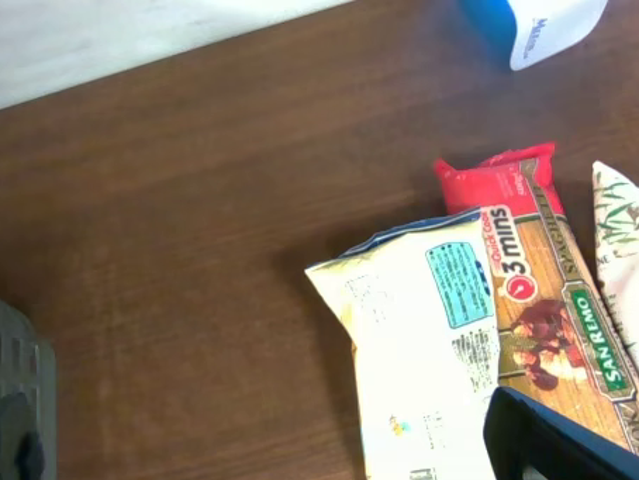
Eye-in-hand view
Find how much the barcode at <422, 476> is above or below the end effector axis, per the wrist camera. Answer in inches. -> 7.7 inches down
left or right of the jaws: the barcode at <422, 476> -> Right
How far apart sideways are the gripper tips and the small packet at <404, 287>, and in what direction? Answer in inches. -> 4.0 inches right
